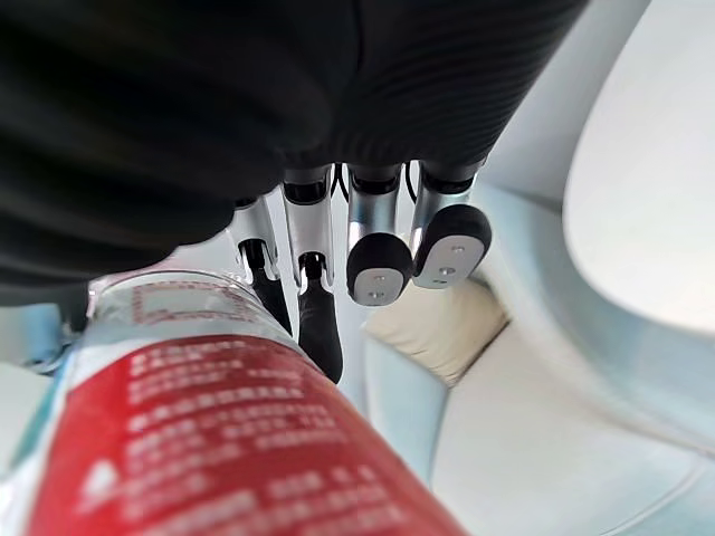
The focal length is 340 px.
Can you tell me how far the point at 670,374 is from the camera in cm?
41.3

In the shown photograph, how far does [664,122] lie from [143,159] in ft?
1.371

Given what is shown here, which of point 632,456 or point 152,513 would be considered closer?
point 152,513

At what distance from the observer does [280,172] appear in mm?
60

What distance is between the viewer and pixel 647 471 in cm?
42.6

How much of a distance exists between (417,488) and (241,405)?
35mm

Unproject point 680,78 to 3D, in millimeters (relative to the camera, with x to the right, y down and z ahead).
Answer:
(299, -183, 294)

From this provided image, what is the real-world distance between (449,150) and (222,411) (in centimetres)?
6.4

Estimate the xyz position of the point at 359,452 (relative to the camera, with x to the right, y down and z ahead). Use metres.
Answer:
(0.002, 0.030, 0.061)

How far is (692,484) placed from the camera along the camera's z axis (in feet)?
1.381

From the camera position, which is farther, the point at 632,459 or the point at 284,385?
the point at 632,459

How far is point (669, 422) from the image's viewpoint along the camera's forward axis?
390 millimetres

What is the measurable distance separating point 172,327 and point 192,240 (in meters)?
0.024

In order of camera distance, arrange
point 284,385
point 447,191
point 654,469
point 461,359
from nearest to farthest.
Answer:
point 284,385 → point 447,191 → point 654,469 → point 461,359

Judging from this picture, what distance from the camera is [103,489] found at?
48 mm

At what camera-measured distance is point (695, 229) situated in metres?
0.230

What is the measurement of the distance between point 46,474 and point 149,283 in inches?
2.02

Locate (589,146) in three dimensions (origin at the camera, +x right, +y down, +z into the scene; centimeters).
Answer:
(28.8, -16.2, 40.2)

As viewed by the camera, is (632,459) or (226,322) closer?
(226,322)

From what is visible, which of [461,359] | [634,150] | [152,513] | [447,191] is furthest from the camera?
[461,359]

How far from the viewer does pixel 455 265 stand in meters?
0.117

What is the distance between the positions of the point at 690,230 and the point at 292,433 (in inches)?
12.23

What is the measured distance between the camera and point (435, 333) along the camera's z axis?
0.903m
